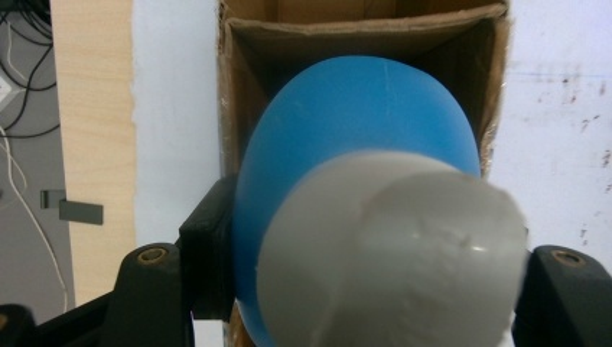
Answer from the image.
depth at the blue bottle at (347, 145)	7 centimeters
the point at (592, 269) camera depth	7 centimeters
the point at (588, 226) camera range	28 centimeters
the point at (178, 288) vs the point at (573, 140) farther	the point at (573, 140)
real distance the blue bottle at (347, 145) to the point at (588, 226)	33 centimeters
